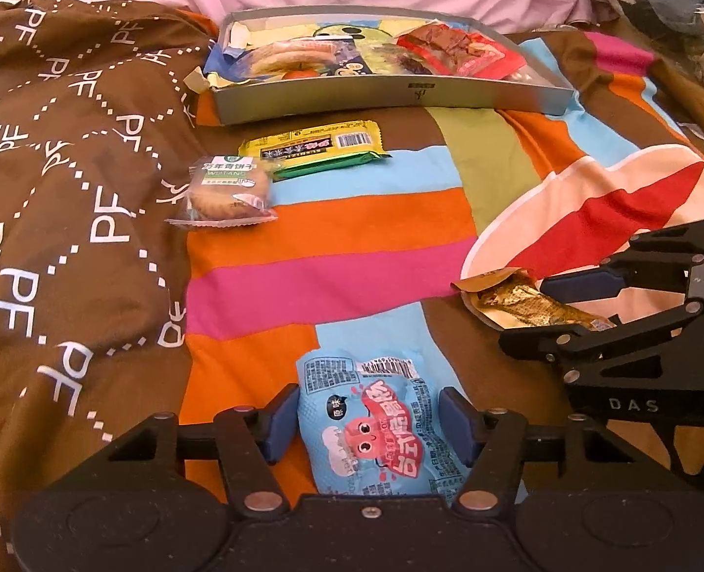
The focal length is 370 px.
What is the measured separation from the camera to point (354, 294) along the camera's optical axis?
0.20 meters

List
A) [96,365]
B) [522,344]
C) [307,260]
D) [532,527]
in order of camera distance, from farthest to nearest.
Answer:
1. [307,260]
2. [522,344]
3. [96,365]
4. [532,527]

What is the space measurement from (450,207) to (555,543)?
9.18 inches

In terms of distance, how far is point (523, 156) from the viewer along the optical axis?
275 millimetres

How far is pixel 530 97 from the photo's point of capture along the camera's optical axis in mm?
293

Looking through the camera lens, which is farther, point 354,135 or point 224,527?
point 354,135

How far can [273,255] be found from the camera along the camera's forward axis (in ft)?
0.68

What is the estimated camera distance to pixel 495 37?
0.39 meters

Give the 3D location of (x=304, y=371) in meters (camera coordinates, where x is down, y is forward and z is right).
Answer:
(0.035, 0.146, -0.020)

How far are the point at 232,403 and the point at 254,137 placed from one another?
212 mm

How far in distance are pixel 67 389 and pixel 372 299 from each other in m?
0.17

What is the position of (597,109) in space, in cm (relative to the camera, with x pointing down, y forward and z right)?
(-20.5, 31.0, 27.2)

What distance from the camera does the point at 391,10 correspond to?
404 millimetres

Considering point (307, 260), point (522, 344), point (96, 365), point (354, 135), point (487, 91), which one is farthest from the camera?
point (487, 91)

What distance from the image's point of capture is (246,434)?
8.5 centimetres

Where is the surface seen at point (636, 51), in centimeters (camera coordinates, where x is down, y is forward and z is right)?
(-30.9, 28.5, 35.2)

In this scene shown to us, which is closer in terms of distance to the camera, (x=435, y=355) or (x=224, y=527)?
(x=224, y=527)

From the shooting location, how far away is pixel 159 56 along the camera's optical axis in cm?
24.5

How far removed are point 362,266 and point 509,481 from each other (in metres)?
0.16

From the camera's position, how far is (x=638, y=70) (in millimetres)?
300

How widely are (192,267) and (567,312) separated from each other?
0.22m

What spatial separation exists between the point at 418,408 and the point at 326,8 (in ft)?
1.62

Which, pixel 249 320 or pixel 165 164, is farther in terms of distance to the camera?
pixel 165 164
